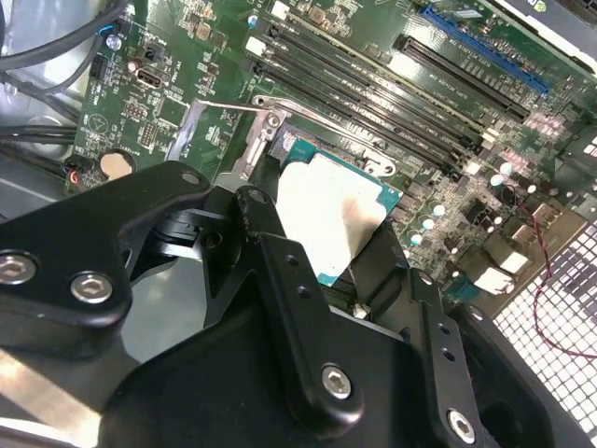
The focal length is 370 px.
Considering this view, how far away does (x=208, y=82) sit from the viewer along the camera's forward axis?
0.724 feet

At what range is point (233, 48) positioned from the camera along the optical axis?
212 mm

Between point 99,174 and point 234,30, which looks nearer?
point 234,30

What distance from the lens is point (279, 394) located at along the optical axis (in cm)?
6.3

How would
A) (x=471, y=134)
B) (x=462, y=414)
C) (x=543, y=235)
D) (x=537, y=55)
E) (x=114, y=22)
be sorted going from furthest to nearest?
(x=543, y=235), (x=471, y=134), (x=114, y=22), (x=537, y=55), (x=462, y=414)

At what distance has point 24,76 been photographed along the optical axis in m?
0.232

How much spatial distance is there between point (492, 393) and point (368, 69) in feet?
0.593

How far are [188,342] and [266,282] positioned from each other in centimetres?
2.1

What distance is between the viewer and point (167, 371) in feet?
0.193

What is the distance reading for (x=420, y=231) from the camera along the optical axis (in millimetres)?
270

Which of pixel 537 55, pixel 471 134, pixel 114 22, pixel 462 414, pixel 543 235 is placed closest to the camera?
pixel 462 414

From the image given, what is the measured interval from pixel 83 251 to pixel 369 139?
0.655 feet

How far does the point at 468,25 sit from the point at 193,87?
0.153 meters

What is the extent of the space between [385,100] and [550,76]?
0.084 m

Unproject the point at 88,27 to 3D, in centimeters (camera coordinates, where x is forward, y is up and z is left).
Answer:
(17.5, 9.3, 10.0)

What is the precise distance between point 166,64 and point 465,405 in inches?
8.74

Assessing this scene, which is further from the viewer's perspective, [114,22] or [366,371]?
[114,22]

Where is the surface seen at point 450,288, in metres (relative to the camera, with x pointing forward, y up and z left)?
(0.298, -0.054, -0.124)

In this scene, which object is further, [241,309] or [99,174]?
[99,174]

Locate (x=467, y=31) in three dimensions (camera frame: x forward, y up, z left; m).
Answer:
(0.189, 0.099, -0.088)

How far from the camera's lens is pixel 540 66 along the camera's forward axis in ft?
0.580

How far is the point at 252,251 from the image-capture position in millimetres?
90

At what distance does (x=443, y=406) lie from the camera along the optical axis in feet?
0.228
